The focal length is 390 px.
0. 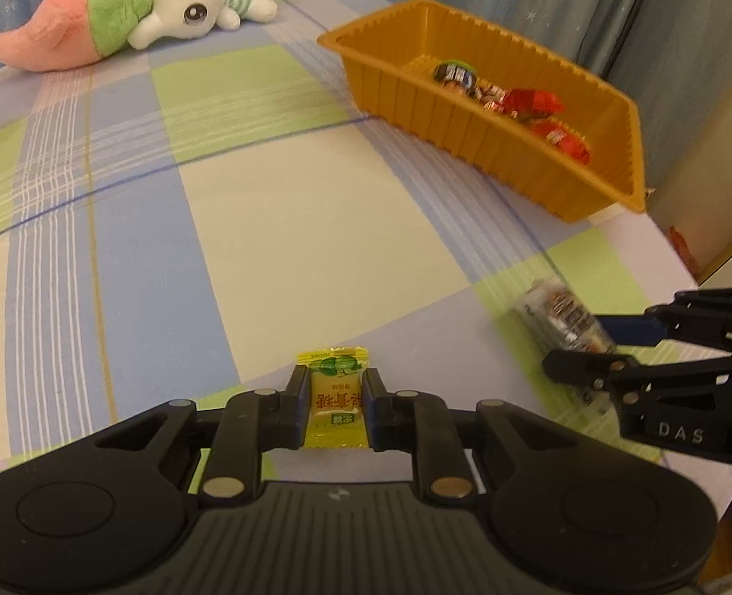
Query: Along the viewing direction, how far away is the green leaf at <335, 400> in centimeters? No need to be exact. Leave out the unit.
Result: 15
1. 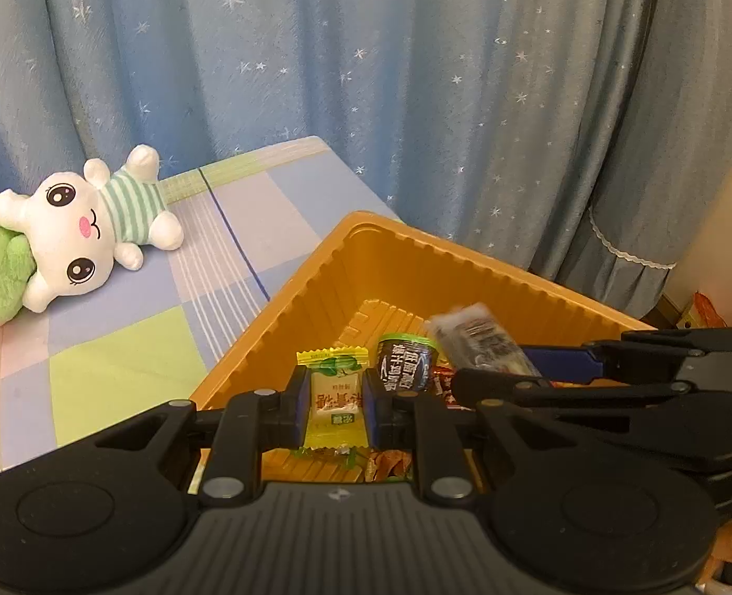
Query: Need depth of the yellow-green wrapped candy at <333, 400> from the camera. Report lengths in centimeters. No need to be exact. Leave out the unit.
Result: 15
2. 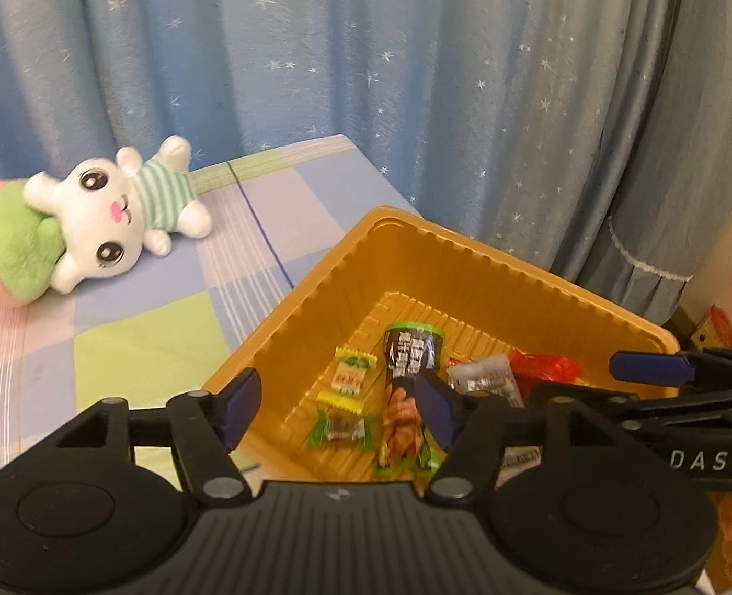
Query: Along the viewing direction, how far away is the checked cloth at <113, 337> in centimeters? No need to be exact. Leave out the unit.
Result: 30
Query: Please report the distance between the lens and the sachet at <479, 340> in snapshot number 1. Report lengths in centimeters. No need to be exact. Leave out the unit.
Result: 19
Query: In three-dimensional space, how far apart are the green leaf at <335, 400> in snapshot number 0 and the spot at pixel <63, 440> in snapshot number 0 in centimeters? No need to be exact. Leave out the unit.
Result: 15
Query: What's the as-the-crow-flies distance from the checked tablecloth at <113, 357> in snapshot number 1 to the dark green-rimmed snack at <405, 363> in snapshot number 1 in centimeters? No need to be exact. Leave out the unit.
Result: 24
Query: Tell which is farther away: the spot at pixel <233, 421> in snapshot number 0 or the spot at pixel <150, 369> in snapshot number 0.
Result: spot at pixel <150, 369> in snapshot number 0
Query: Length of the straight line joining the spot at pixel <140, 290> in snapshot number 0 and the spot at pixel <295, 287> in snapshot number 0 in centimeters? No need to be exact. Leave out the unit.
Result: 9
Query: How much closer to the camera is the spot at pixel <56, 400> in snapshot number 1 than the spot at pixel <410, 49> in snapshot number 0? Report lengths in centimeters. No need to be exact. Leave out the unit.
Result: 11
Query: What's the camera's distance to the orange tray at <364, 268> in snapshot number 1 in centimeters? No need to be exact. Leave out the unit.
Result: 31
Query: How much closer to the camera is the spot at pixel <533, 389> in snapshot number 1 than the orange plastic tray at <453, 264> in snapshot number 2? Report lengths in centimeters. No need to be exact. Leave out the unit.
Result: 16
